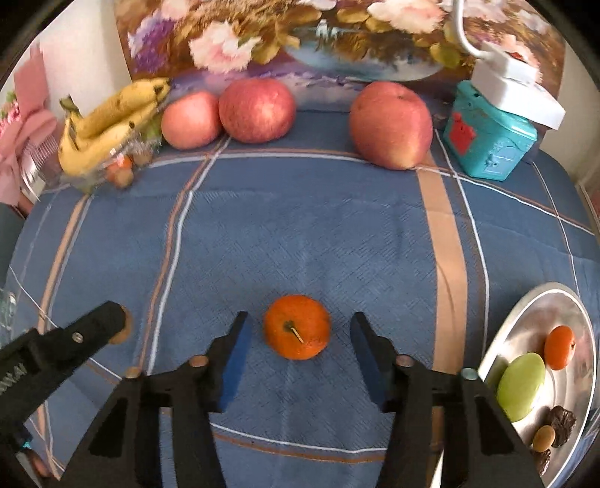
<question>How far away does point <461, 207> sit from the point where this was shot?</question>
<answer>Approx. 15.8 cm.</answer>
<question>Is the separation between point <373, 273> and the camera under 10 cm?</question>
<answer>No.</answer>
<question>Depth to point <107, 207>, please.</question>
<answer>Approx. 20.1 cm.</answer>
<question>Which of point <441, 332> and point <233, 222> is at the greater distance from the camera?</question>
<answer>Point <233, 222>.</answer>
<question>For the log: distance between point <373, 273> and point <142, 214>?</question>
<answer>Approx. 21.4 cm.</answer>
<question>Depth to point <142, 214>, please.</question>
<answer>Approx. 18.6 cm.</answer>
